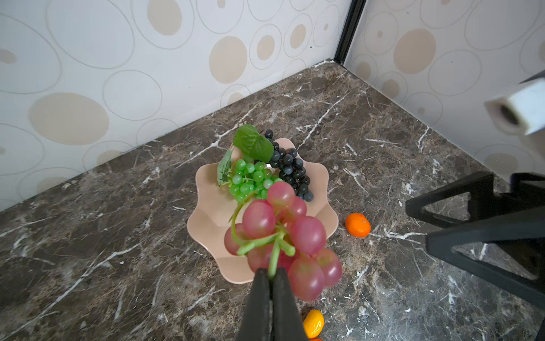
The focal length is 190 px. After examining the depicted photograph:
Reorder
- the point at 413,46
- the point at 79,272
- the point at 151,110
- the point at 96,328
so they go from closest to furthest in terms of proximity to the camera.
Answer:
1. the point at 96,328
2. the point at 79,272
3. the point at 151,110
4. the point at 413,46

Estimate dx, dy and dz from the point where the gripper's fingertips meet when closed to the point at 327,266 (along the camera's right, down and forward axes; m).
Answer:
(0.031, -0.004, 0.006)

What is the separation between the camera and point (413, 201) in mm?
211

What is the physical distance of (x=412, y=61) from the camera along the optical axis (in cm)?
54.2

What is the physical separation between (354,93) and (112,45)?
58.2cm

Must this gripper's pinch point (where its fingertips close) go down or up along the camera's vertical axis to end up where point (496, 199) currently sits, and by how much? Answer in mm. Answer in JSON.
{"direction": "up", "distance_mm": 24}

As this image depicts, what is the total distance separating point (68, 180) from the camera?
400 millimetres

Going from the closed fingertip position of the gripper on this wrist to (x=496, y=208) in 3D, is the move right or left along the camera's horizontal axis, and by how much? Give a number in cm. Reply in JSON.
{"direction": "right", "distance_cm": 22.2}

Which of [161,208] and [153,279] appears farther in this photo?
[161,208]

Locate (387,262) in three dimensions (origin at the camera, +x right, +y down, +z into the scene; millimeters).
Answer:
(212, 157, 344)

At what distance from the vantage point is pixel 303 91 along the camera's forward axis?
0.57 meters

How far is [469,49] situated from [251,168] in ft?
1.87

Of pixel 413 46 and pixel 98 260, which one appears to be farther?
pixel 413 46

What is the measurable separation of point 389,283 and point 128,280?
44.0 cm

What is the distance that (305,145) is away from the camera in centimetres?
47.0

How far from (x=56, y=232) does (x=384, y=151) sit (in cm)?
70.0

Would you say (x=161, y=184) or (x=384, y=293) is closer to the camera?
(x=384, y=293)

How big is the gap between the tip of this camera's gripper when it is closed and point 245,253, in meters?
0.02

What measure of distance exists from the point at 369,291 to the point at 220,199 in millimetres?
299

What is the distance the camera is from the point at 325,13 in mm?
548

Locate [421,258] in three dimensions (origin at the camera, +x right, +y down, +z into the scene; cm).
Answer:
(27.8, 15.2, 35.0)

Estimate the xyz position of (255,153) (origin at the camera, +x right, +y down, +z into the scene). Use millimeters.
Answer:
(-27, -29, 347)

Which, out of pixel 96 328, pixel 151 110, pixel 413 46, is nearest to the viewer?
pixel 96 328

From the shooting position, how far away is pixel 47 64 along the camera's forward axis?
29.4 centimetres

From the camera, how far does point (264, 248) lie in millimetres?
101

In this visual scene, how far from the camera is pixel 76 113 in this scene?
354mm

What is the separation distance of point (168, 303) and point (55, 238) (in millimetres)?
244
